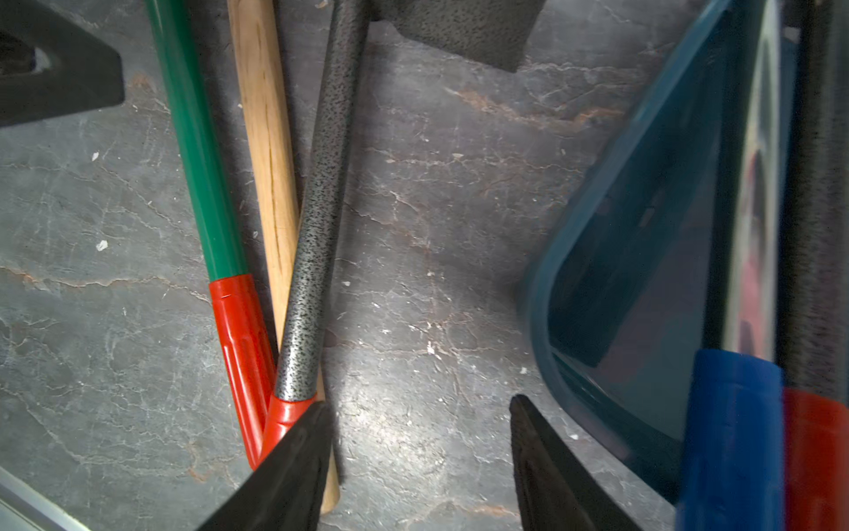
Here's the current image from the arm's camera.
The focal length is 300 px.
Operator: For the next grasp on the blue grip, shift left or shift right?
Robot: right
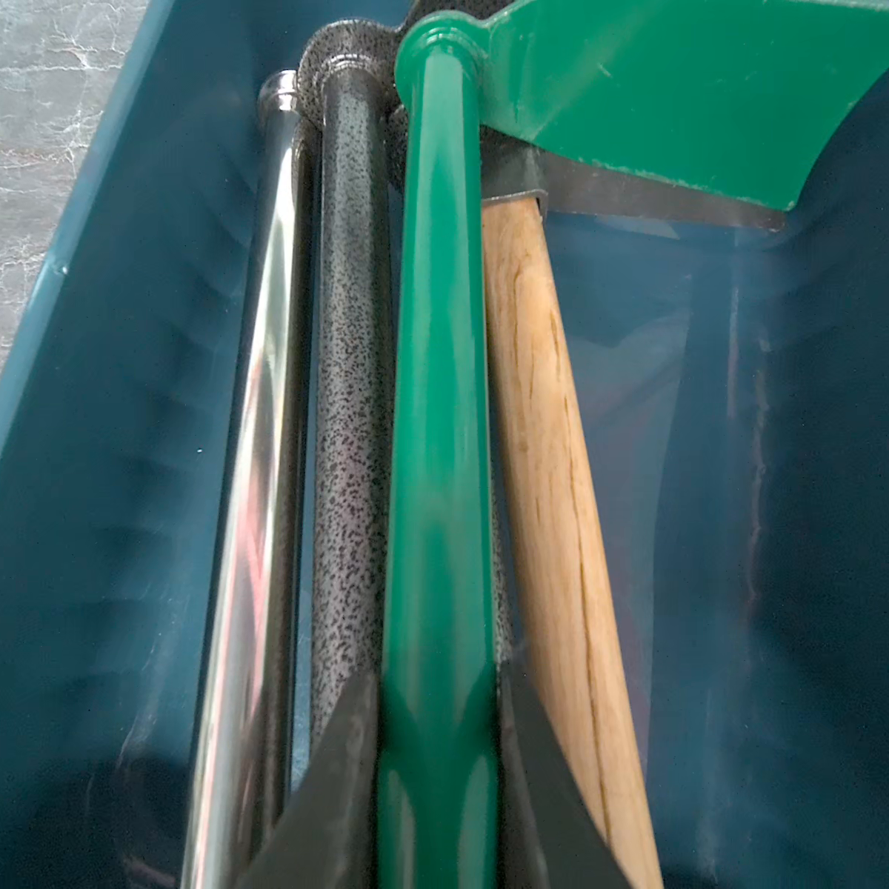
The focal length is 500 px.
Operator: For the next grasp on the speckled black shaft @ x=350, y=455, shift left or shift right?
Robot: left
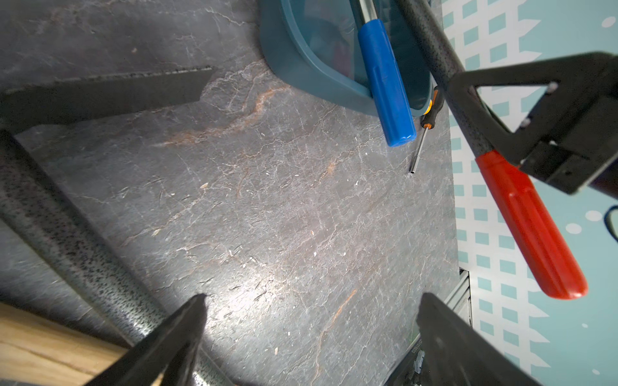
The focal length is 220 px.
Operator: For the next grasp on the red grip @ x=554, y=267, shift left or shift right?
Robot: right
